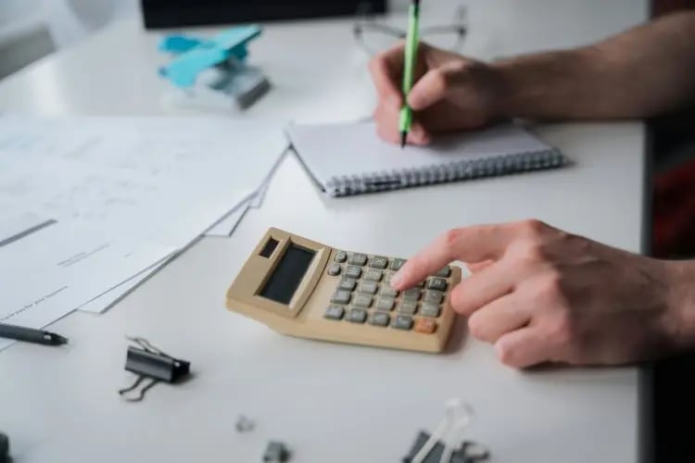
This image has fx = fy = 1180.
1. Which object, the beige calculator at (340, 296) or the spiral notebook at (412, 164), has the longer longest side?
The spiral notebook
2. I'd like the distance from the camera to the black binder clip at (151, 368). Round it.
27 in
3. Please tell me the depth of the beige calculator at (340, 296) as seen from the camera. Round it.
28 in
